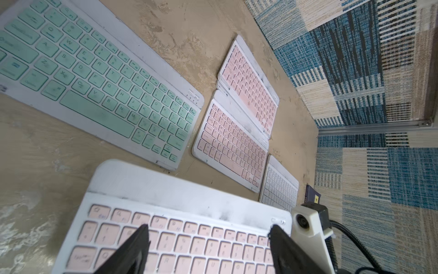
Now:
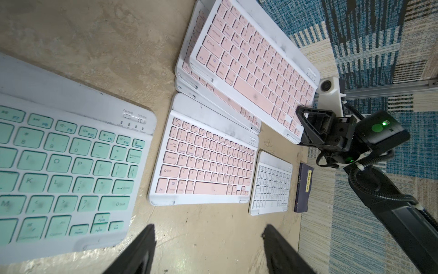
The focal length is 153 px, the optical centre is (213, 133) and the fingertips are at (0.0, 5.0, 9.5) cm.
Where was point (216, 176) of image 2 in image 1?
[235, 157]
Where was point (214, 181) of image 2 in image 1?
[233, 160]
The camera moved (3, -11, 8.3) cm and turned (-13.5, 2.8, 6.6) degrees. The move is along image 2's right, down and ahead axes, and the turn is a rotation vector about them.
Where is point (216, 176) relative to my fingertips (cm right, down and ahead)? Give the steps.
Same point in image 1: (235, 157)
Lens distortion: small
With the camera's turn undone = (235, 157) rotated by (13.5, -2.8, -6.6) degrees = (228, 119)
Parallax in y = 119 - 176 = -57 px
Pixels from centre = 119 - 133 = -14 px
Depth = (focal length * move down - pixels from centre * move ahead) / parallax = (153 * (-11) - (-14) * 8.3) / (-57) = (-1683 - (-116.2)) / (-57) = -1566.8 / (-57) = 27.5 cm
Right of the camera ≈ 0.5 cm
Down from the camera ≈ 7.1 cm
Offset = (right, down, depth) - fingertips = (0.5, 7.1, 27.5) - (0.0, 5.0, 9.5) = (0.5, 2.1, 18.0) cm
Is that point where the fingertips would close? no
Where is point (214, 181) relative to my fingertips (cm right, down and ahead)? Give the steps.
Same point in image 1: (233, 160)
Lens distortion: small
With the camera's turn undone = (233, 160) rotated by (13.5, -2.8, -6.6) degrees = (226, 122)
Parallax in y = 122 - 181 = -59 px
Pixels from centre = 122 - 133 = -11 px
Depth = (focal length * move down - pixels from centre * move ahead) / parallax = (153 * (-11) - (-11) * 8.3) / (-59) = (-1683 - (-91.3)) / (-59) = -1591.7 / (-59) = 27.0 cm
Right of the camera ≈ 0.2 cm
Down from the camera ≈ 7.8 cm
Offset = (right, down, depth) - fingertips = (0.2, 7.8, 27.0) - (0.0, 5.0, 9.5) = (0.2, 2.8, 17.5) cm
Is that point where the fingertips would close? no
